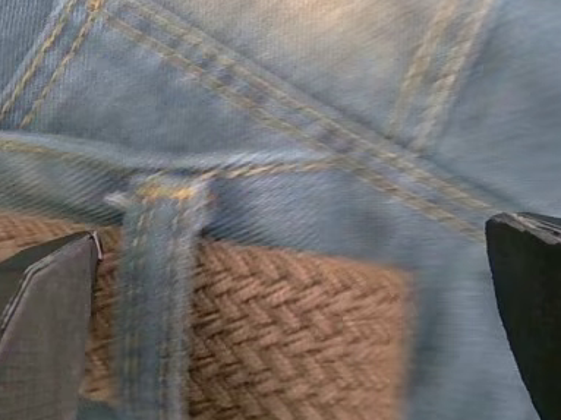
Checking: how far is pixel (258, 132) from my camera right now in cm? No need to be exact.
Answer:
13
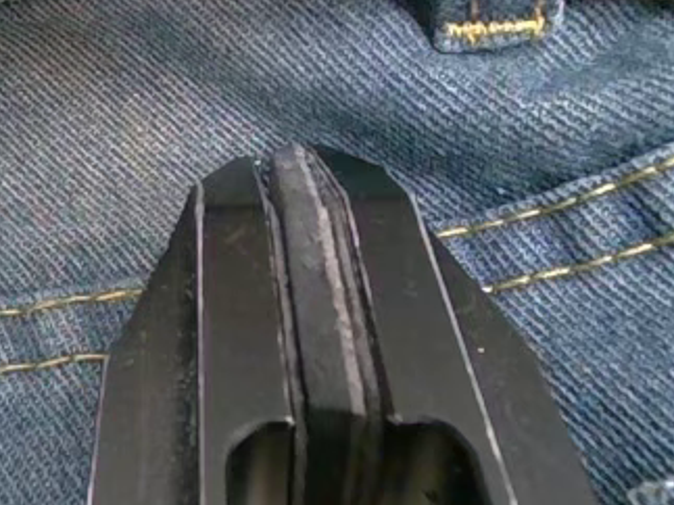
Checking: how far is pixel (543, 90) from my camera right now in cm? No need to be exact.
Answer:
10
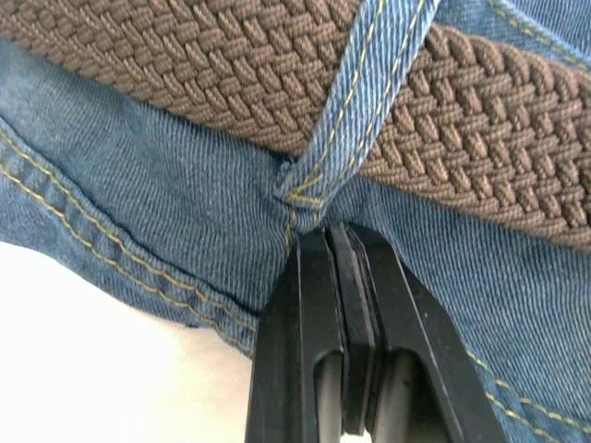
Checking: how far is pixel (431, 146) from my camera right now in cm? No need to be exact.
Answer:
8
